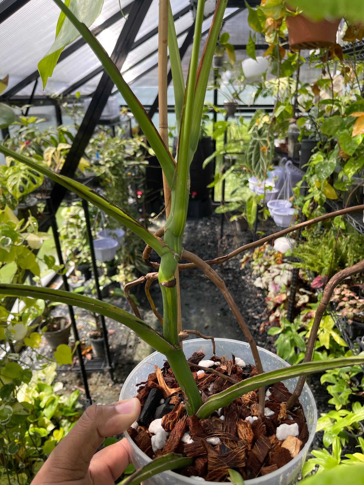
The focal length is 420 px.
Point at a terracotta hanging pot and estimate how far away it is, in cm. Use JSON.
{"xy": [310, 32], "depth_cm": 119.9}
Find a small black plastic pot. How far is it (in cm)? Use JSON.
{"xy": [57, 334], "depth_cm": 183.0}
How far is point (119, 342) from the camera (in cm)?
209.0
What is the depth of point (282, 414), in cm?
60.0
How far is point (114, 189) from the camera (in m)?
2.348
